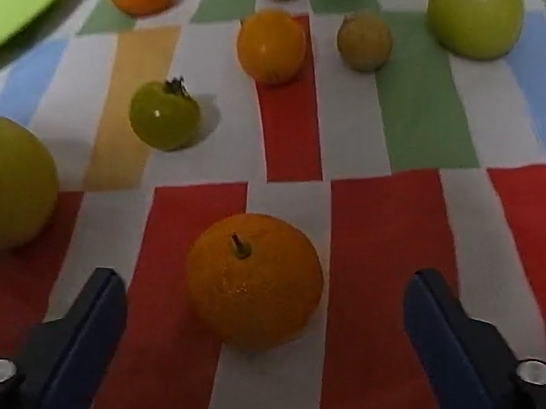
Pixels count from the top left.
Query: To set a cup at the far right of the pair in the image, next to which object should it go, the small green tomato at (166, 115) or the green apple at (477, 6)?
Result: The green apple.
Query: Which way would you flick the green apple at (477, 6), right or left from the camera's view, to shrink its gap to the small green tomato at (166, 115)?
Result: Left.
